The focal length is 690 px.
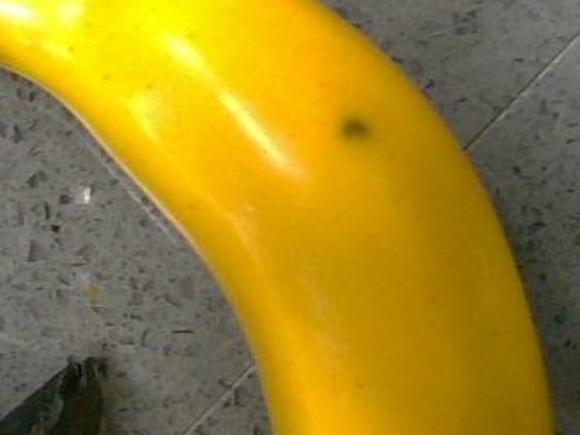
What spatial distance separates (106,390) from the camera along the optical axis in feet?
0.333

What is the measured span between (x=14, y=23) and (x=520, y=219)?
0.083 m

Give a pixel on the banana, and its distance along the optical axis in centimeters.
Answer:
[336, 283], 7.3 centimeters

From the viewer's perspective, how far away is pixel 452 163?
79mm

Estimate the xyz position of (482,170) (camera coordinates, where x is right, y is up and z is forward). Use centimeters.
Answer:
(3.3, 0.8, 11.6)

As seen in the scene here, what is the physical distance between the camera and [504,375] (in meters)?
0.075

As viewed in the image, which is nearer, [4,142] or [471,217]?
[471,217]

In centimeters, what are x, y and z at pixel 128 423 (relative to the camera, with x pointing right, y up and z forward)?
(-2.4, -3.0, 10.2)

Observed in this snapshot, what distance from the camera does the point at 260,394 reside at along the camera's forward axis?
0.347 ft

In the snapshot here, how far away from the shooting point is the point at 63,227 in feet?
0.333

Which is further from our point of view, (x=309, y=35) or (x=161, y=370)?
(x=161, y=370)

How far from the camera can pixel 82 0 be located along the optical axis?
8.1 centimetres

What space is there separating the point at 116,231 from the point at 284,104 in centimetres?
4.0

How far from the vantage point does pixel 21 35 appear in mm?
83

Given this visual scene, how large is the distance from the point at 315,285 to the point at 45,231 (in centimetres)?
4.8

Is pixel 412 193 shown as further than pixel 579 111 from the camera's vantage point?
No

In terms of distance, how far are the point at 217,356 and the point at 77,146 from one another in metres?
0.038

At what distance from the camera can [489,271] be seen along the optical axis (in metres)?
0.077
